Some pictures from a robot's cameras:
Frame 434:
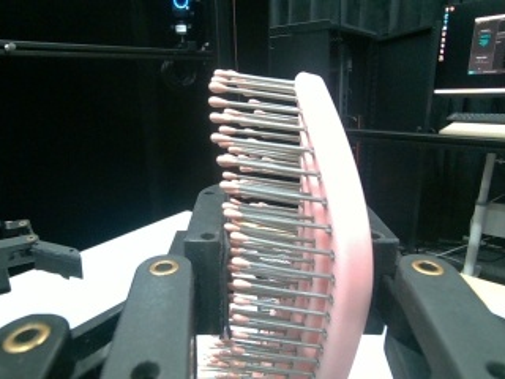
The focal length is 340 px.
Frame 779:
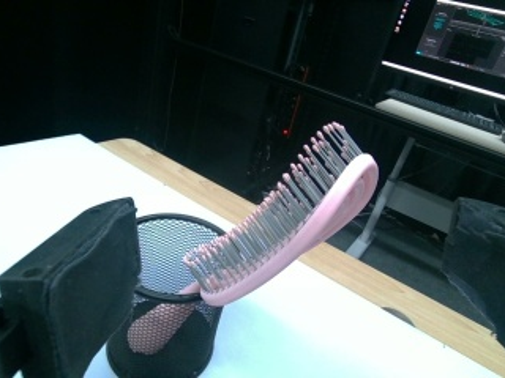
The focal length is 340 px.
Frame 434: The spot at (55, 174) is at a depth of 1.13 m.
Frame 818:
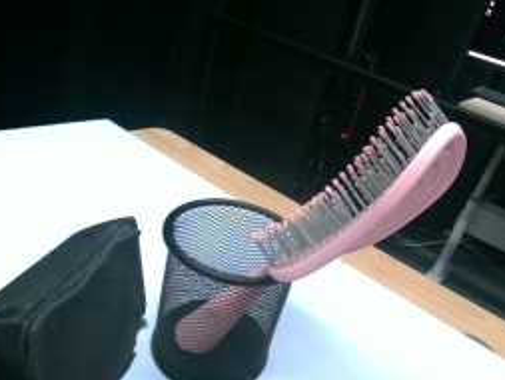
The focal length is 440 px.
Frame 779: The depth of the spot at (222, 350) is 0.29 m.
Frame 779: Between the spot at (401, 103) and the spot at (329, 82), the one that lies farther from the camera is the spot at (329, 82).
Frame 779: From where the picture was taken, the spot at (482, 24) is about 1.23 m away.
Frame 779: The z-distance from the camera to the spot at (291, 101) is 1.95 m.
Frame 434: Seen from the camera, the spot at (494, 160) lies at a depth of 1.38 m.
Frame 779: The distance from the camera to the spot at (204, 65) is 1.54 m.
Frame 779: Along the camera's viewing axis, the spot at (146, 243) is 0.26 m out.
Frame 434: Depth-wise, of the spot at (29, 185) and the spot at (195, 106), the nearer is the spot at (29, 185).
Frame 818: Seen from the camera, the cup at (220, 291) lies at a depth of 0.24 m.
